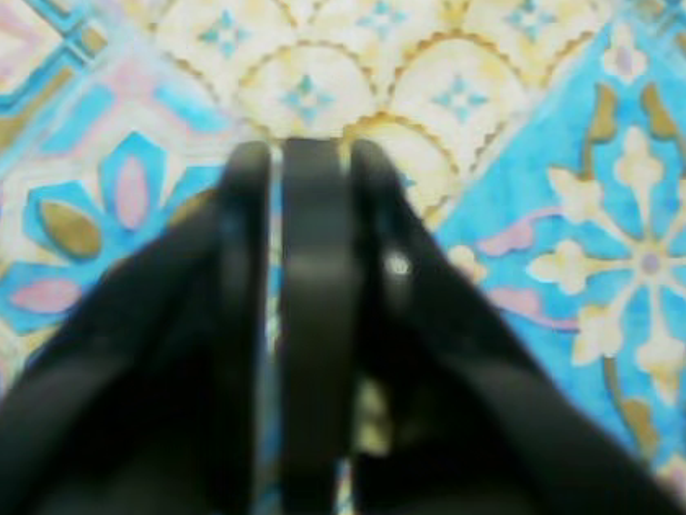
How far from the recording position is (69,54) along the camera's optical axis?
0.219 meters

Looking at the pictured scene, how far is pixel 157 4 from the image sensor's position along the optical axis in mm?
224

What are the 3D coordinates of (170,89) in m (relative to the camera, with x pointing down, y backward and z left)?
(-0.042, -0.220, 0.043)

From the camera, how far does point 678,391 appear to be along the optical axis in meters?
0.218

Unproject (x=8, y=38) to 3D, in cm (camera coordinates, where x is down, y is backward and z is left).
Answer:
(-5.5, -21.9, 8.4)

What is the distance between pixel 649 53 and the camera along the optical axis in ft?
0.761

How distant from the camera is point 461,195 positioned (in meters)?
0.222

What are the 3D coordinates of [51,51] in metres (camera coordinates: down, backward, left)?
(-0.052, -0.219, 0.073)

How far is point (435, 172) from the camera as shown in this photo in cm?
22.2

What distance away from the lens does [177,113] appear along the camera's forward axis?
0.219m

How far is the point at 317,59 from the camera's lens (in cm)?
22.4

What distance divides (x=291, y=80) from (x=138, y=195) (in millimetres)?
48

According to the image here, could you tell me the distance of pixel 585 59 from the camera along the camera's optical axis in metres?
0.230
